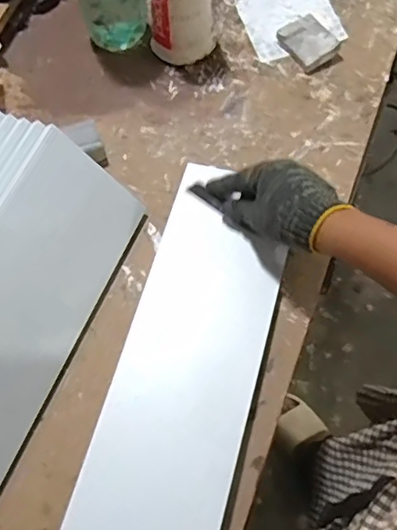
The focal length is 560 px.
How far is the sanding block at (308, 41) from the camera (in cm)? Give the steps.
Edges: (289, 22), (328, 63)
Real span ~ 7.2 cm
Apparent span = sqrt((328 - 289)**2 + (63 - 22)**2) = 57 px
Depth = focal length * real span / apparent span = 560 * 7.2 / 57 = 70.7 cm
